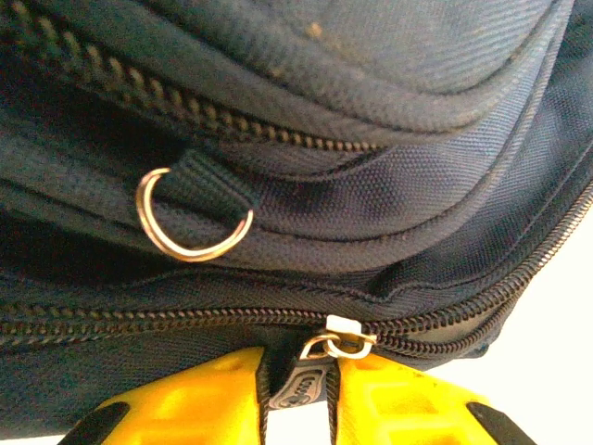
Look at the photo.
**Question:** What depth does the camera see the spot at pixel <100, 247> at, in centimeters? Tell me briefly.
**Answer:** The z-distance from the camera to the spot at pixel <100, 247> is 6.6 cm.

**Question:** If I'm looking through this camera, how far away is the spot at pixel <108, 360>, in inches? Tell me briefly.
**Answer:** The estimated depth of the spot at pixel <108, 360> from the camera is 2.9 in.

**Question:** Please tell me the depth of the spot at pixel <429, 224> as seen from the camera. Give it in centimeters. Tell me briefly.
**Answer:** From the viewpoint of this photo, the spot at pixel <429, 224> is 8.2 cm away.

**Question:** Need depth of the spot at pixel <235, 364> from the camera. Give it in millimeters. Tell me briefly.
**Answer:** The spot at pixel <235, 364> is at a depth of 79 mm.

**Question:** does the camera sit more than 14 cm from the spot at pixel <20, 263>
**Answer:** Nope

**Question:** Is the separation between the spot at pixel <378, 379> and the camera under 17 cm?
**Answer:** Yep

